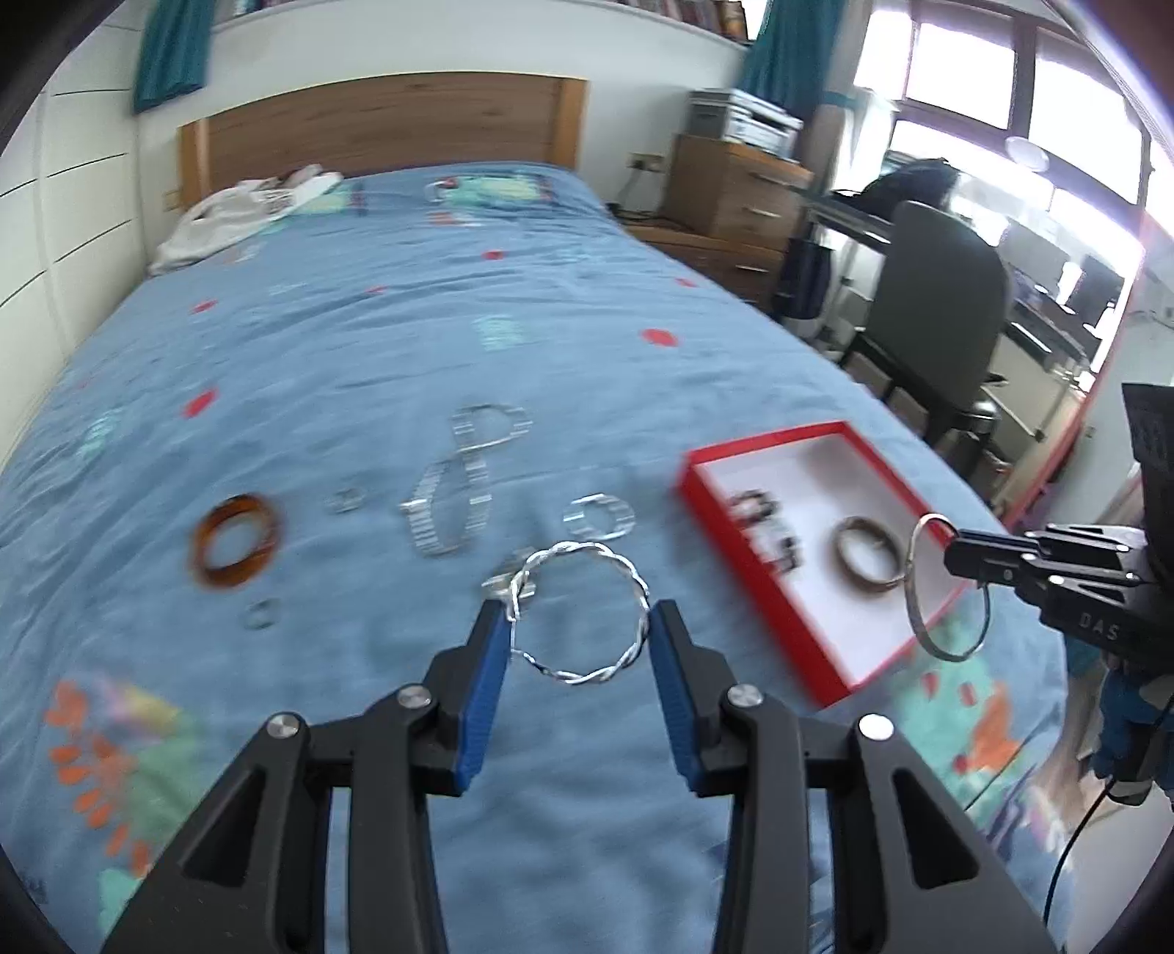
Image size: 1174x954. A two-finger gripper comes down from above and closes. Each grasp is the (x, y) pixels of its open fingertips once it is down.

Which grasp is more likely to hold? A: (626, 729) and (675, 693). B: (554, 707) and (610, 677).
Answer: B

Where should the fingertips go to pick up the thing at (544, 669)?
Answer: [[505, 641], [610, 699]]

